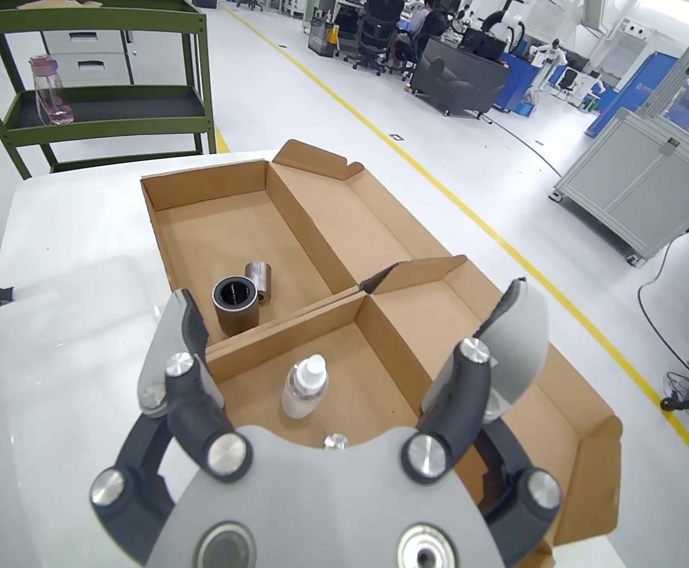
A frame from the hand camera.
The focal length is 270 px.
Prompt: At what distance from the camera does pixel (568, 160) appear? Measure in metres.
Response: 2.915 metres.

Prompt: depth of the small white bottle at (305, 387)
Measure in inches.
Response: 9.1 inches.

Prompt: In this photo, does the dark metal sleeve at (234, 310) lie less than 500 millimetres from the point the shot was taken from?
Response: Yes.

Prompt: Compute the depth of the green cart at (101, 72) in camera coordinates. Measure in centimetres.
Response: 123.4 centimetres.

